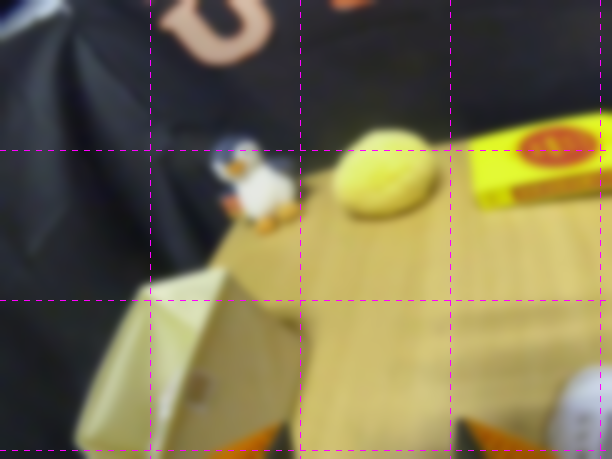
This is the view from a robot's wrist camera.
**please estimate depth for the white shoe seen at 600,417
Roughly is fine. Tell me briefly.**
Estimated at 142 millimetres.

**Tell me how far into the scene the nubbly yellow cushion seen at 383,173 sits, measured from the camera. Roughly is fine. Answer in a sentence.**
It's 469 millimetres away.

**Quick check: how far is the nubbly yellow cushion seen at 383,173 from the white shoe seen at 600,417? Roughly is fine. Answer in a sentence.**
They're about 423 millimetres apart.

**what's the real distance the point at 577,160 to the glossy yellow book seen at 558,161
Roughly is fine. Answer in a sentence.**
They're about 28 millimetres apart.

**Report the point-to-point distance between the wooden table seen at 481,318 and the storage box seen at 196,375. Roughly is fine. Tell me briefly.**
Somewhere around 287 millimetres.

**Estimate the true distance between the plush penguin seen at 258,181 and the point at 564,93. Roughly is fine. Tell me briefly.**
approx 623 millimetres

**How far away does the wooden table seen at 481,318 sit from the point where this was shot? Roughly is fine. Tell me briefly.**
Somewhere near 311 millimetres.

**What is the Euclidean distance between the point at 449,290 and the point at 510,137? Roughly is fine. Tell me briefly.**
Best guess: 324 millimetres.

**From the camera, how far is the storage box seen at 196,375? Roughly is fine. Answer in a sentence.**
It's 239 millimetres away.

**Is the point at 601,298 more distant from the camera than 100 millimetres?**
yes

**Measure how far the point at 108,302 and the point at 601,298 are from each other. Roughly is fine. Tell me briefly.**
~1062 millimetres

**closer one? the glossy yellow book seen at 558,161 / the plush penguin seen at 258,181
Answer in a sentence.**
The glossy yellow book is closer.

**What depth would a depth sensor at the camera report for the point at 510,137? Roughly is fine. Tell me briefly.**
466 millimetres from the camera.

